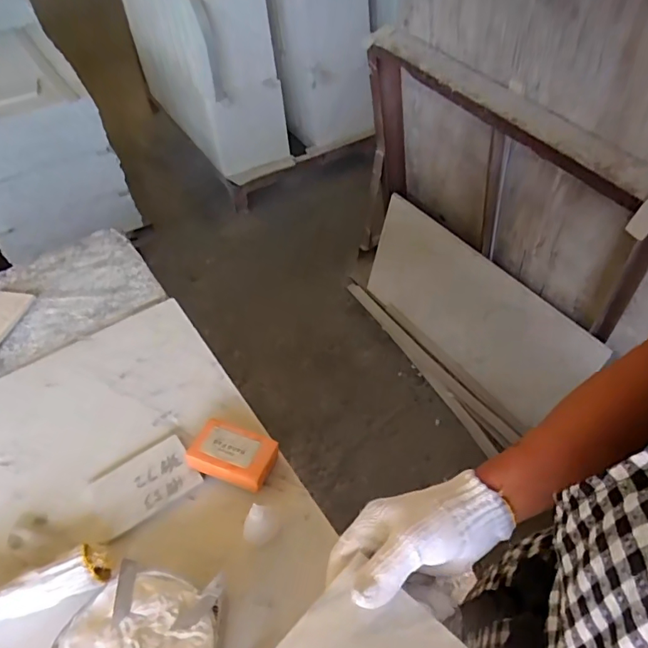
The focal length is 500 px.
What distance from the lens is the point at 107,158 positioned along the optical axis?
1609 mm

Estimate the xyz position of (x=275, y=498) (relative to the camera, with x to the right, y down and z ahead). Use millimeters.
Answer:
(-57, 205, 579)

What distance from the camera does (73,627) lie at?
454 millimetres

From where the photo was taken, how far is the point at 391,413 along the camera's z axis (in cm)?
151.8

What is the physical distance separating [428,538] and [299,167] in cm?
194.9

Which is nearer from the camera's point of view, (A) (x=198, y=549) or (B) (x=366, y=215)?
(A) (x=198, y=549)

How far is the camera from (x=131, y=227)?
1.771 metres

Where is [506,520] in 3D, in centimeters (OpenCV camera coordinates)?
(14.1, 15.2, 38.2)

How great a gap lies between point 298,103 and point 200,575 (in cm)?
196.1

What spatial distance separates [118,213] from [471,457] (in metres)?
1.398

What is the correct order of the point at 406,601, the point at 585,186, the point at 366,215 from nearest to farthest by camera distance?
the point at 406,601 < the point at 585,186 < the point at 366,215

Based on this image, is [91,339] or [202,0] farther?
[202,0]

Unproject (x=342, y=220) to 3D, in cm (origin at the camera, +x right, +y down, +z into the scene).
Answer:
(6.4, -35.2, 171.1)

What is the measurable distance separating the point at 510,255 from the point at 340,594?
120.6 centimetres

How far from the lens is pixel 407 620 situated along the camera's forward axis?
339 mm

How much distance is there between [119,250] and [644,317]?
3.646ft

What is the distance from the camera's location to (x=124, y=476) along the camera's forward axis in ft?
1.917

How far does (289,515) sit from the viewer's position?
0.568m

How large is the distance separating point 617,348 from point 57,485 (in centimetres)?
120.8

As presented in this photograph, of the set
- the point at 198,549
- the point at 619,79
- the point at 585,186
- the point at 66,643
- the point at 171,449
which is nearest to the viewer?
the point at 66,643

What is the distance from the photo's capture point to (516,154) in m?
1.091

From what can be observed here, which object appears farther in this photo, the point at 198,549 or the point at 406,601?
the point at 198,549

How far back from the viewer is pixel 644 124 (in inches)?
33.55
